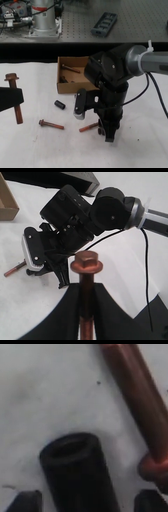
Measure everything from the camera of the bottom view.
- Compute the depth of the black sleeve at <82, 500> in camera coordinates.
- About 125 millimeters
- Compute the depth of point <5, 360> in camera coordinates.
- About 123 millimeters
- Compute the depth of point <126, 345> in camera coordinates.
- About 113 millimeters
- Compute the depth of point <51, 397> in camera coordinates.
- About 128 millimeters
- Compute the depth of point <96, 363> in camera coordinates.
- About 125 millimeters
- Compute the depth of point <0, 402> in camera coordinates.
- About 128 millimeters
